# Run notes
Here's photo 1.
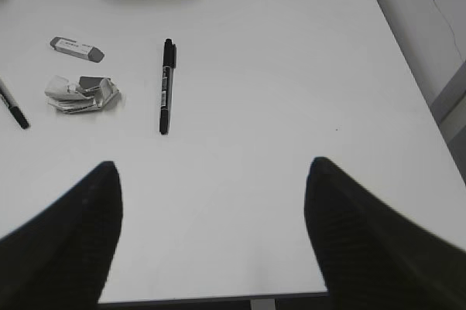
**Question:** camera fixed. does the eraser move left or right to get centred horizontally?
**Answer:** Right

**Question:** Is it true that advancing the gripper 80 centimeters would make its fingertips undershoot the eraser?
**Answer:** No

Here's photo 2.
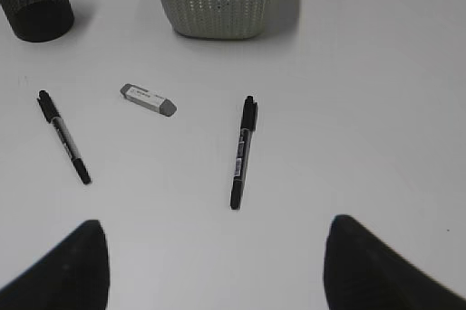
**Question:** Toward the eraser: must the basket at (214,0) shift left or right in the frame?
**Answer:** Left

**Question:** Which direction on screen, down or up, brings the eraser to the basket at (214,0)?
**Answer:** Up

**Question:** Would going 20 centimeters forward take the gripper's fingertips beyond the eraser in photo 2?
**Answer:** No

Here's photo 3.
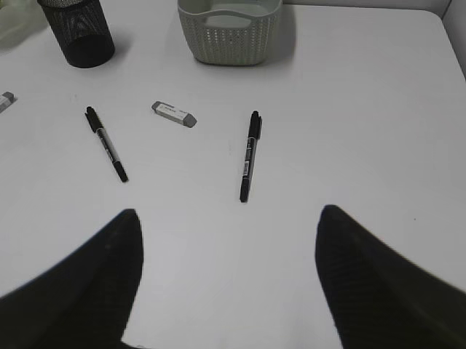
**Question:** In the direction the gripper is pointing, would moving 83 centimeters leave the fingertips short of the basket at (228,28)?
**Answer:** No

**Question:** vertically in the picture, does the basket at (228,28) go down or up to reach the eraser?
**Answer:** Down

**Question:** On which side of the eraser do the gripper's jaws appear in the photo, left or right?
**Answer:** Right

